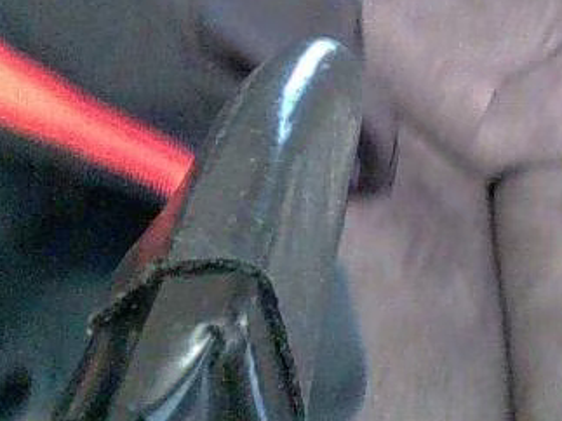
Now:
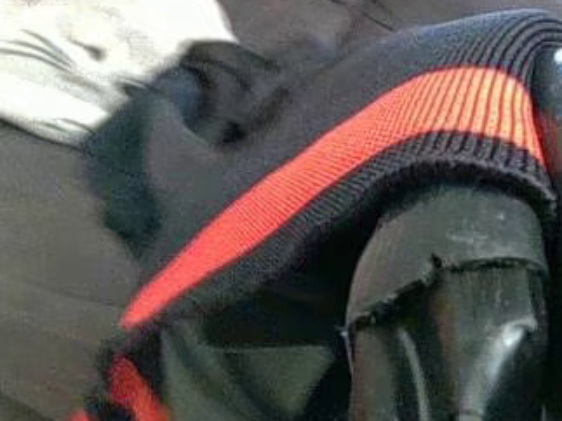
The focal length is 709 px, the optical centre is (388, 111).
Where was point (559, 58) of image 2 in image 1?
moved
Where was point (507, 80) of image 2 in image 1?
moved
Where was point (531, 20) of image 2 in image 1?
moved
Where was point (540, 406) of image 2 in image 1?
on the gripper
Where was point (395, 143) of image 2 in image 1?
moved
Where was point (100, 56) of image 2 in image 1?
out of view
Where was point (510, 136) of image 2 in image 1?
moved
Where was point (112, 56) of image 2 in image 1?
out of view
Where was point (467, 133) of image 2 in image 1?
moved
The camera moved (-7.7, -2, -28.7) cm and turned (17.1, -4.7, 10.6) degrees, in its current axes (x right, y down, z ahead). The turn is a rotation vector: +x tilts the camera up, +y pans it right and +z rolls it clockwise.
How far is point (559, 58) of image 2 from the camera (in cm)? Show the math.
Same point in image 1: it moved, so can't triangulate
Depth by eye ≈ 8.4 cm
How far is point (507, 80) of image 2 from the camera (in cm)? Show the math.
Same point in image 1: it moved, so can't triangulate
Depth by eye ≈ 7.8 cm
